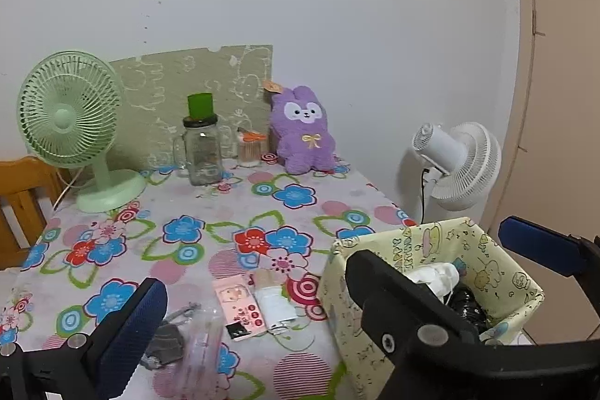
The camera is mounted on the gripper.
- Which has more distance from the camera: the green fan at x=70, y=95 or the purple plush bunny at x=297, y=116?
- the purple plush bunny
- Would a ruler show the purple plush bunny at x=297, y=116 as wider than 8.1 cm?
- yes
